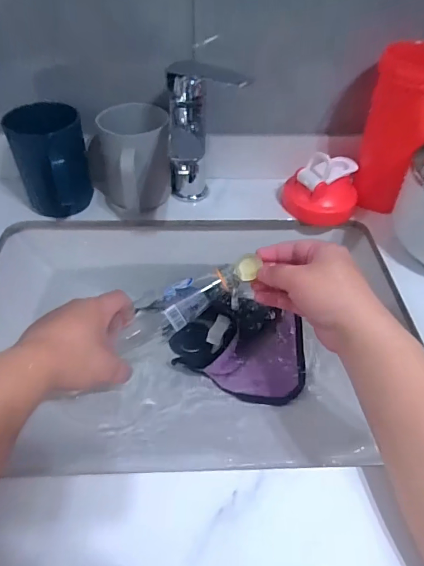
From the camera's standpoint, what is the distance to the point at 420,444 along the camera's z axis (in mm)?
277

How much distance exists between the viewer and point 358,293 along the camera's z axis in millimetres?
333

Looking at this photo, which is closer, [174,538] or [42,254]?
[174,538]

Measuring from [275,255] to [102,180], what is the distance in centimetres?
25.4

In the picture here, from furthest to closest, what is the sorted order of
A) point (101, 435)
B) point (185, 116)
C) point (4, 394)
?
point (185, 116) → point (101, 435) → point (4, 394)

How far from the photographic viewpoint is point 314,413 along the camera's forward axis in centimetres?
43.9

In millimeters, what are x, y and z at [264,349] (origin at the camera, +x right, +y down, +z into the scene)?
(62, 78, 490)

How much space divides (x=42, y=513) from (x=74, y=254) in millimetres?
361

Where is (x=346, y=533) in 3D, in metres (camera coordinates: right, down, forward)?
(0.091, 0.170, 0.282)

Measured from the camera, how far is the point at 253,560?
274 millimetres

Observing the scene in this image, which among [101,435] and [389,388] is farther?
[101,435]

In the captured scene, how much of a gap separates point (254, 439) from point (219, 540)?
148mm

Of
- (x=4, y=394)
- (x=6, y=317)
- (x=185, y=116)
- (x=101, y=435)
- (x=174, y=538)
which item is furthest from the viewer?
(x=6, y=317)

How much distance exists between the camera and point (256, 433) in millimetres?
431

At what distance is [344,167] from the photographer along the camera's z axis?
0.522 m

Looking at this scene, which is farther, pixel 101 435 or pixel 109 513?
pixel 101 435

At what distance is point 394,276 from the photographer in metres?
0.455

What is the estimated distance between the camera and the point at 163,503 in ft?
0.963

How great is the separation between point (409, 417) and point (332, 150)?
15.17 inches

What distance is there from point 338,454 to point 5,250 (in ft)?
1.471

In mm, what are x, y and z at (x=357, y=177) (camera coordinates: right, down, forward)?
(184, -134, 527)

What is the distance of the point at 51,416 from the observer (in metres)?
0.422

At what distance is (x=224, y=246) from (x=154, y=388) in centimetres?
25.5
